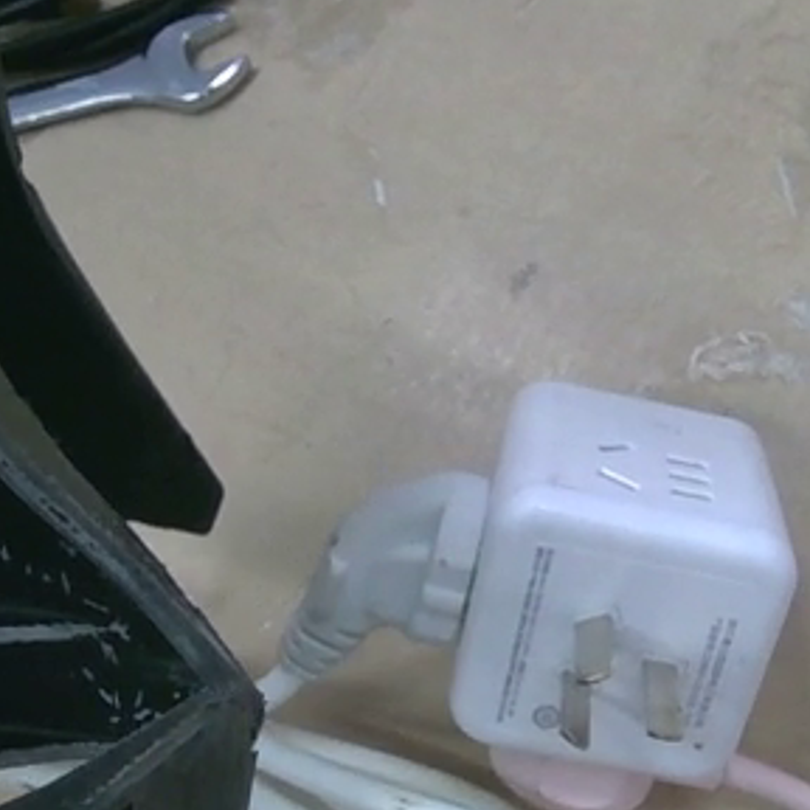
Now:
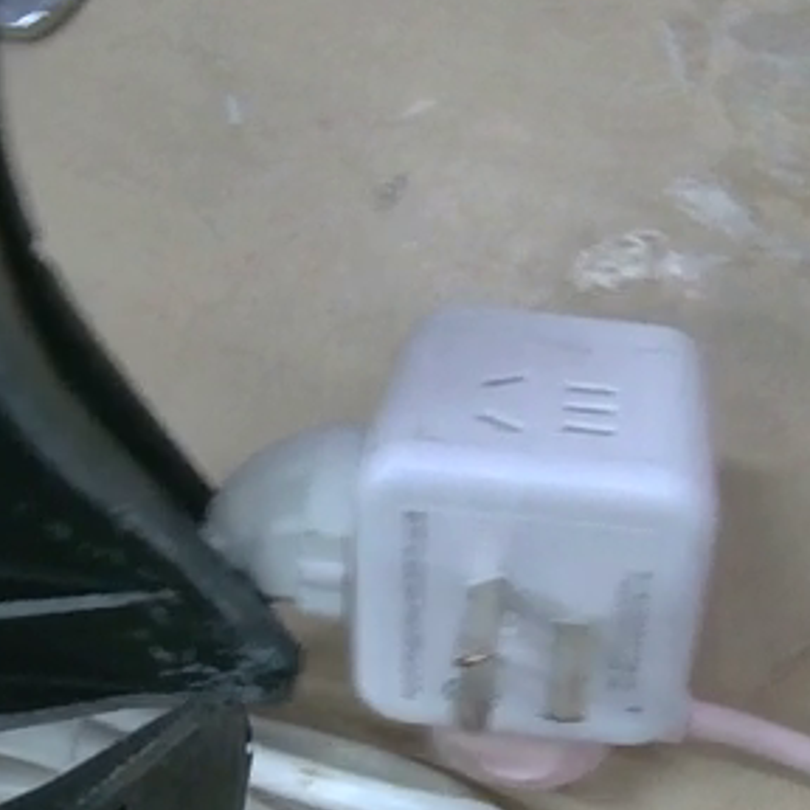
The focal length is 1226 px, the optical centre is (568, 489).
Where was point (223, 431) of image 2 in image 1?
[351, 469]
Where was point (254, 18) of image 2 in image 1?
[406, 115]
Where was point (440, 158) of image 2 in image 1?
[569, 253]
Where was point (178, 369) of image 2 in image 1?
[311, 415]
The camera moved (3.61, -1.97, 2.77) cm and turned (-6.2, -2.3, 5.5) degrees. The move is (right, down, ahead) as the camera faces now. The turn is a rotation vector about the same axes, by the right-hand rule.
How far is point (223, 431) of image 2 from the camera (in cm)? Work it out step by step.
In image 1: (351, 469)
Lens distortion: small
Corrected for the turn = (351, 469) rotated by (6.2, 2.3, -5.5) degrees = (393, 355)
Parallax in x = 393 − 223 = 170 px
Pixels from centre = 393 − 568 = -175 px
Depth = (focal length × move right − pixels from centre × move ahead) ÷ parallax = (1226 × 3.61 − (-175) × 2.77) ÷ 170 = (4425.86 − (-484.75)) ÷ 170 = 4910.61 ÷ 170 = 28.9 cm
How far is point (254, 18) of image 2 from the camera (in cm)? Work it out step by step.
In image 1: (406, 115)
Lens distortion: small
Corrected for the turn = (406, 115) rotated by (6.2, 2.3, -5.5) degrees = (408, -17)
Parallax in x = 408 − 254 = 154 px
Pixels from centre = 408 − 568 = -160 px
Depth = (focal length × move right − pixels from centre × move ahead) ÷ parallax = (1226 × 3.61 − (-160) × 2.77) ÷ 154 = (4425.86 − (-443.2)) ÷ 154 = 4869.06 ÷ 154 = 31.6 cm
